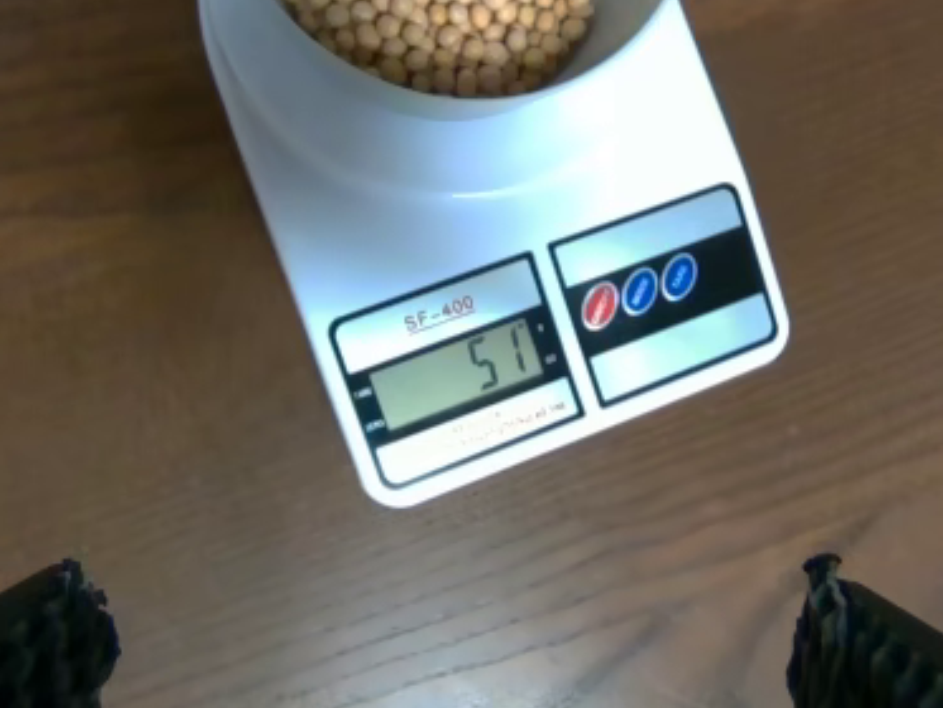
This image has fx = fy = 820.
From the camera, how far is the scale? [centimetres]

25.8

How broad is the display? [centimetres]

1.9

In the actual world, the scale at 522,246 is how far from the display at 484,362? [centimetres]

3.8

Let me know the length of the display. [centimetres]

5.1

